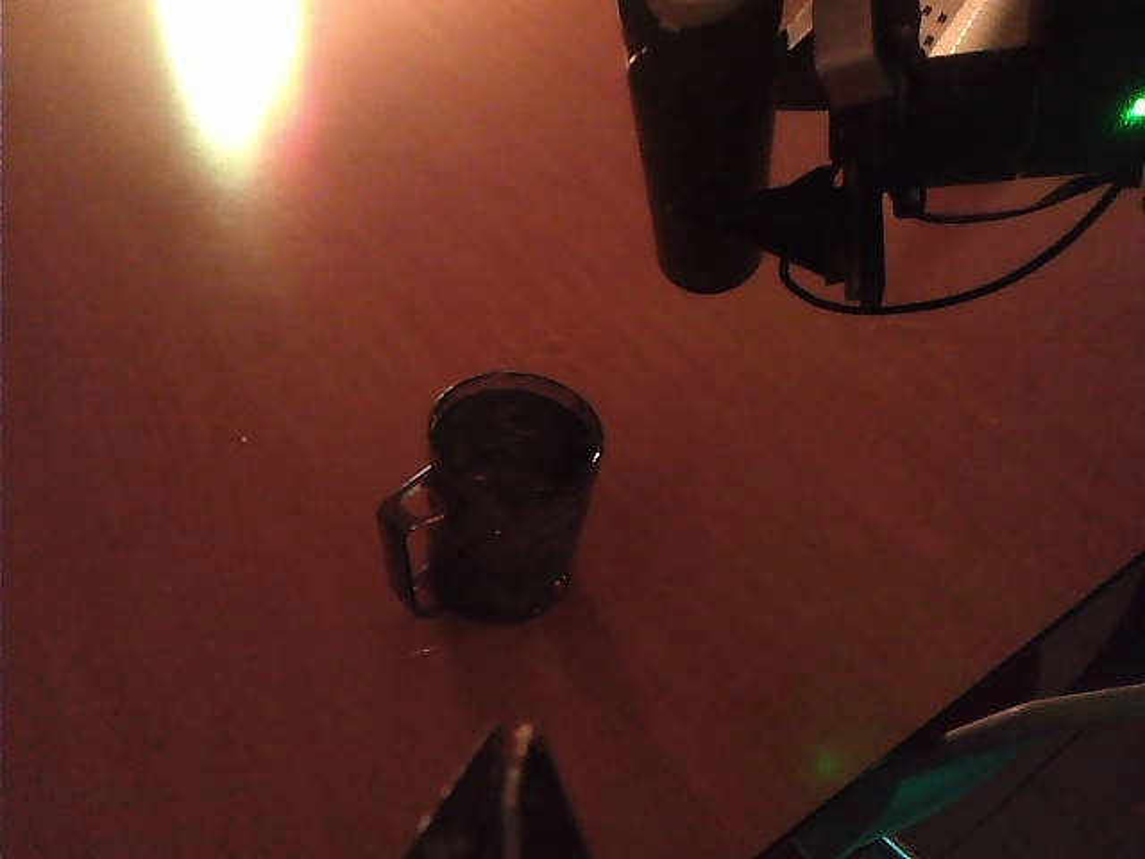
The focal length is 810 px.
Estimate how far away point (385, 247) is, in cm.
62.8
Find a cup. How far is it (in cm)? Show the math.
Pixel: (514, 437)
Edge pixels: (457, 610), (519, 373)
Size in pixels = sqrt((519 - 457)^2 + (610 - 373)^2) = 245 px
Physical size: about 12.0 cm
Depth = focal length * physical size / size in pixels = 810 * 12.0 / 245 = 39.7 cm
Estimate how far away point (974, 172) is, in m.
0.363
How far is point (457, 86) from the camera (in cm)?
87.0
